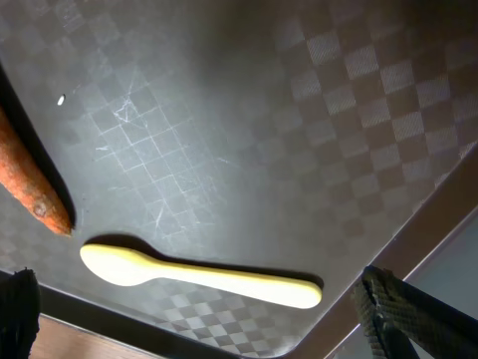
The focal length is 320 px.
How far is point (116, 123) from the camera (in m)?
0.173
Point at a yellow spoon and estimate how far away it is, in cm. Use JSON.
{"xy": [125, 267], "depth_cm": 21.6}
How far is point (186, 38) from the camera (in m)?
0.147
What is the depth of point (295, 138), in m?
0.162
